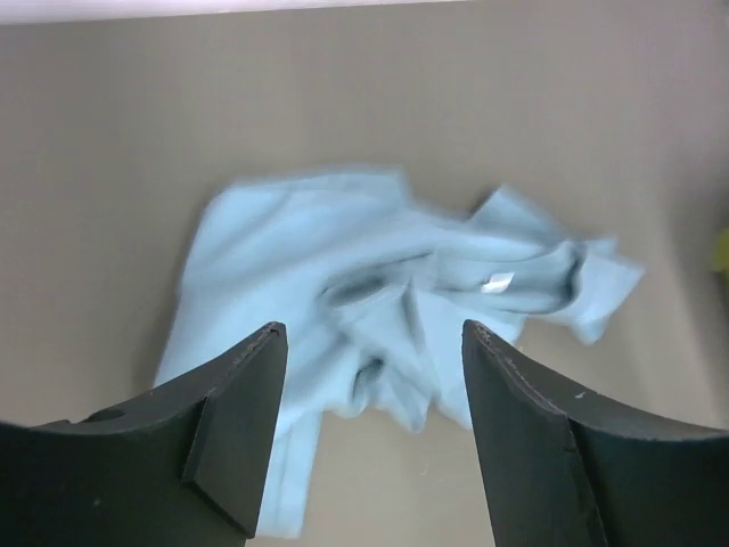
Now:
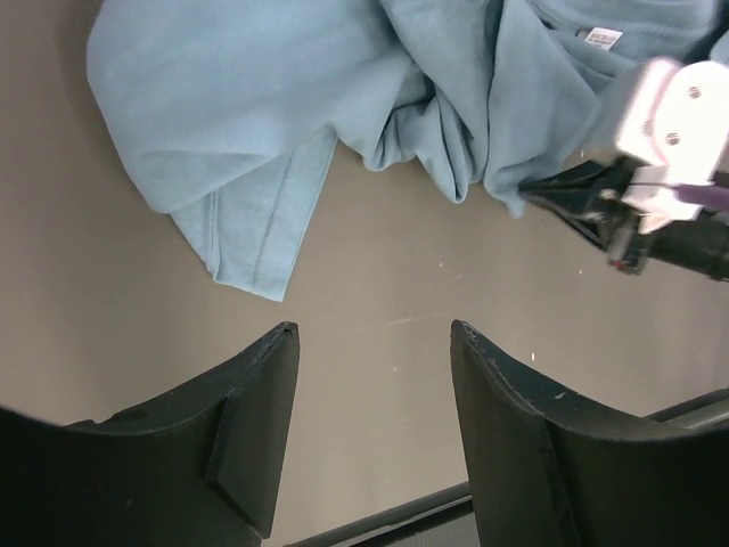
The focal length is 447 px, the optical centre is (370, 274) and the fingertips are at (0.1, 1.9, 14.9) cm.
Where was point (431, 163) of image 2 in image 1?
[389, 410]
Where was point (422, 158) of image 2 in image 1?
[382, 408]
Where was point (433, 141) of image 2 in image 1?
[387, 396]
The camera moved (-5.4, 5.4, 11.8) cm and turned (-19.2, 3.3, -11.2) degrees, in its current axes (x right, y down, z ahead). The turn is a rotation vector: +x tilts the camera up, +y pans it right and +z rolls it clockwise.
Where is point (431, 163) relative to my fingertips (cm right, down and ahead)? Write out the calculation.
In image 1: (389, 410)
Lens distortion: small
With the camera's turn undone = (389, 410) rotated by (19.2, -3.3, 11.2) degrees = (352, 256)
Disparity in y = 256 - 163 = 93 px
Pixels from centre = 256 - 274 = -18 px
Depth = (focal length · move down - pixels from centre · move ahead) / disparity = (447 · 5.4 - (-18) · 11.8) / 93 = (2413.8 - (-212.4)) / 93 = 2626.2 / 93 = 28.2 cm
Right of the camera = (x - centre x) · depth / focal length = (431 - 370) · 28.2 / 447 = 3.8 cm
Down from the camera = (y - centre y) · depth / focal length = (163 - 274) · 28.2 / 447 = -7.0 cm
Offset = (right, down, depth) - fingertips = (3.8, -7.0, 28.2) - (0.1, 1.9, 14.9) = (3.7, -8.9, 13.3) cm
Is that point where the fingertips would close? no
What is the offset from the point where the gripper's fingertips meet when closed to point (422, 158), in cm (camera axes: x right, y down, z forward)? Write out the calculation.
In image 1: (382, 408)
Lens distortion: small
With the camera's turn undone = (382, 408) rotated by (19.2, -3.3, 11.2) degrees = (345, 253)
Disparity in y = 253 - 158 = 95 px
Pixels from centre = 253 - 274 = -21 px
Depth = (focal length · move down - pixels from centre · move ahead) / disparity = (447 · 5.4 - (-21) · 11.8) / 95 = (2413.8 - (-247.8)) / 95 = 2661.6 / 95 = 28.0 cm
Right of the camera = (x - centre x) · depth / focal length = (422 - 370) · 28.0 / 447 = 3.3 cm
Down from the camera = (y - centre y) · depth / focal length = (158 - 274) · 28.0 / 447 = -7.3 cm
Offset = (right, down, depth) - fingertips = (3.3, -7.3, 28.0) - (0.1, 1.9, 14.9) = (3.2, -9.2, 13.1) cm
Is that point where the fingertips would close? no
